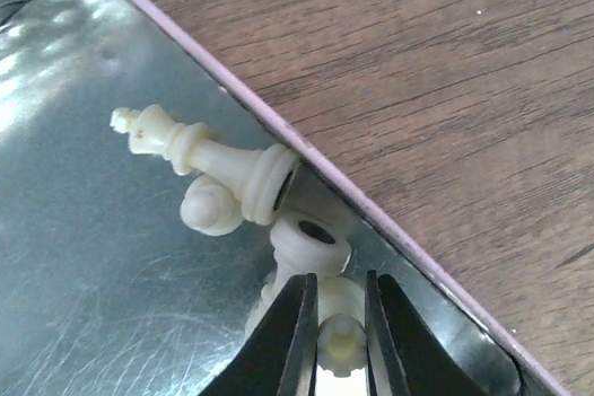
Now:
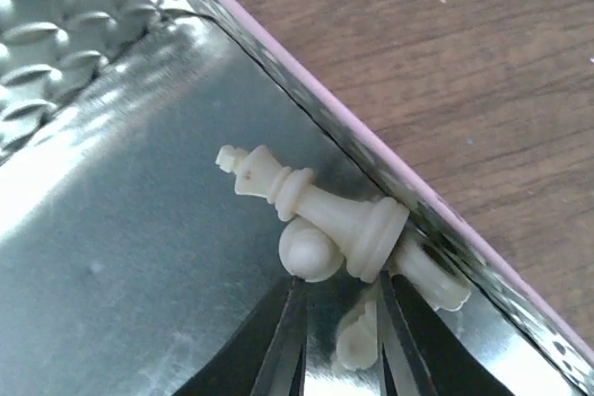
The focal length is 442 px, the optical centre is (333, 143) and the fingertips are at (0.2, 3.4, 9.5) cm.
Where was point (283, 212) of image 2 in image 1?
[177, 166]
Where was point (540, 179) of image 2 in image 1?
[430, 125]
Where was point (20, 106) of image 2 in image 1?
out of view
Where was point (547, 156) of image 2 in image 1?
[437, 103]
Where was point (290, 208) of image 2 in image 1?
[183, 162]
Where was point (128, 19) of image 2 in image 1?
out of view
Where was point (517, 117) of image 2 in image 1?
[409, 68]
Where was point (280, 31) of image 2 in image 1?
out of view
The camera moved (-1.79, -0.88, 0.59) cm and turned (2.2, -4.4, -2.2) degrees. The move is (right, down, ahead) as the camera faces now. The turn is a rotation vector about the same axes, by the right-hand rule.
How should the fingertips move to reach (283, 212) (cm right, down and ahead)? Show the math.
In image 1: (177, 166)
Lens distortion: small
Without the rotation = (177, 166) rotated by (-2.2, 4.4, 2.2) degrees = (213, 177)
Parallax in x = 213 - 283 = -70 px
Pixels from centre = 213 - 333 = -120 px
Depth = (focal length * move right - pixels from centre * move ahead) / parallax = (442 * (-1.79) - (-120) * 0.59) / (-70) = (-791.18 - (-70.8)) / (-70) = -720.38 / (-70) = 10.3 cm
Right of the camera = (x - centre x) * depth / focal length = (283 - 333) * 10.3 / 442 = -1.2 cm
Down from the camera = (y - centre y) * depth / focal length = (212 - 143) * 10.3 / 442 = 1.6 cm
From the fingertips = (right, down, depth) - fingertips = (-1.2, 1.6, 10.3) - (0.2, 3.4, 9.5) = (-1.4, -1.8, 0.8) cm
Would closing now pinch that exact spot? maybe
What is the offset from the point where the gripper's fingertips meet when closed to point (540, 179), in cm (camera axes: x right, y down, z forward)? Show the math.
In image 1: (430, 125)
Lens distortion: small
Without the rotation = (430, 125) rotated by (-2.2, 4.4, 2.2) degrees = (466, 146)
Parallax in x = 466 - 540 = -74 px
Pixels from centre = 466 - 333 = 133 px
Depth = (focal length * move right - pixels from centre * move ahead) / parallax = (442 * (-1.79) - 133 * 0.59) / (-74) = (-791.18 - 78.47) / (-74) = -869.65 / (-74) = 11.8 cm
Right of the camera = (x - centre x) * depth / focal length = (540 - 333) * 11.8 / 442 = 5.5 cm
Down from the camera = (y - centre y) * depth / focal length = (179 - 143) * 11.8 / 442 = 1.0 cm
From the fingertips = (right, down, depth) - fingertips = (5.5, 1.0, 11.8) - (0.2, 3.4, 9.5) = (5.3, -2.4, 2.3) cm
Would closing now pinch that exact spot? no
